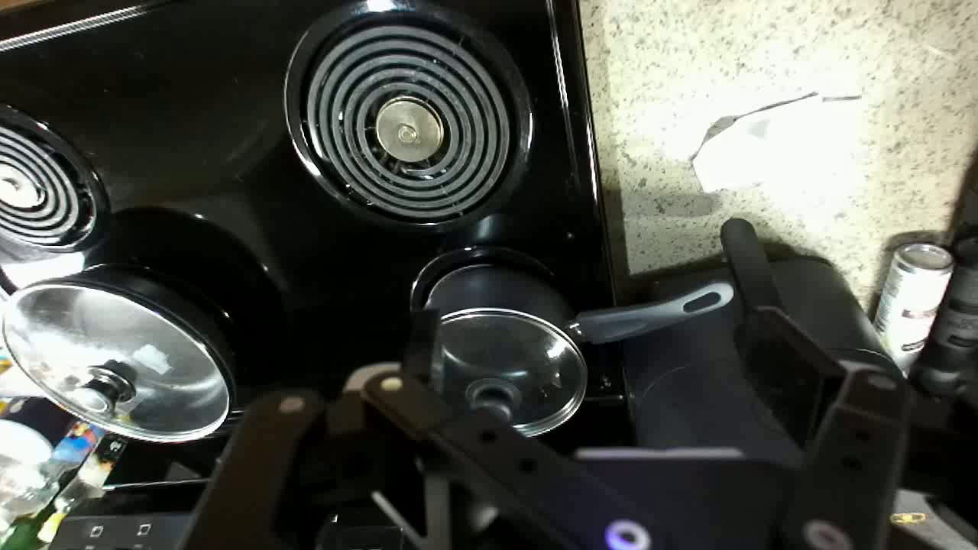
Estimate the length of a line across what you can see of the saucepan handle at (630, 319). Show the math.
Actual span: about 15.2 cm
Endpoints: (571, 333), (732, 296)
Span in the image = sqrt((732 - 571)^2 + (333 - 296)^2) = 165 px
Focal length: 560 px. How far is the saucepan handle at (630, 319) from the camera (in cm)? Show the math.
Depth = focal length * actual span / span in the image = 560 * 15.2 / 165 = 51.6 cm
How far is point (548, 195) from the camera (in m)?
0.556
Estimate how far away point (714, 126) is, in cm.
55.9
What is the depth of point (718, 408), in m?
0.512
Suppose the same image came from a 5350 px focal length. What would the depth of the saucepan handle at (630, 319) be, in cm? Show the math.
Depth = focal length * actual span / span in the image = 5350 * 15.2 / 165 = 492.8 cm
